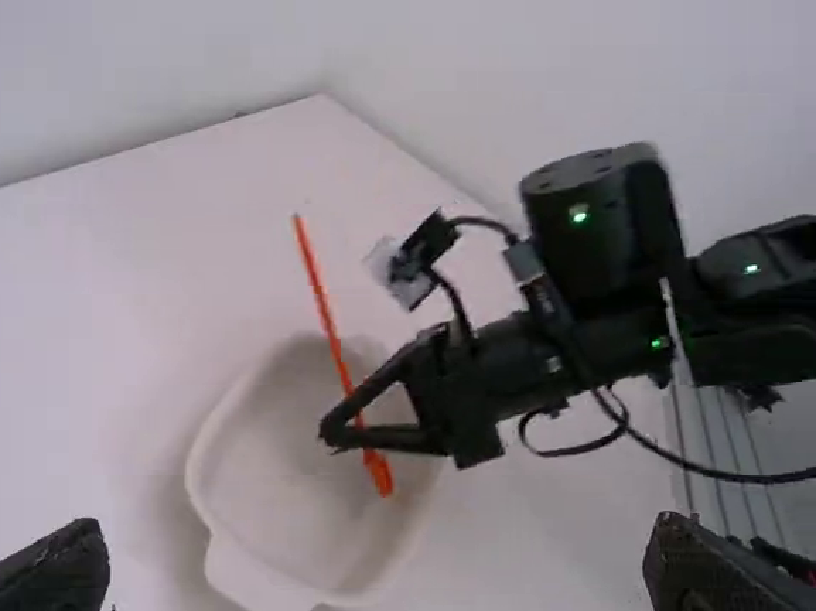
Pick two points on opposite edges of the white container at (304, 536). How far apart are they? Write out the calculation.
Real size ≈ 14.5 cm
Edge pixels: (214, 408), (388, 582)
Size in the image = √((388 − 214)² + (582 − 408)²) = 246 px
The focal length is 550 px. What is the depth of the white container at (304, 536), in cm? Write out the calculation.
Depth = focal length × real size ÷ size in the image = 550 × 14.5 ÷ 246 = 32.4 cm
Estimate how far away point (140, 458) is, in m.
0.33
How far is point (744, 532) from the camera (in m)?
0.55
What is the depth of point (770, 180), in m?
0.75
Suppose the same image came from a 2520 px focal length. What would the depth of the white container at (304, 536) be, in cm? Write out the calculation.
Depth = focal length × real size ÷ size in the image = 2520 × 14.5 ÷ 246 = 148.5 cm
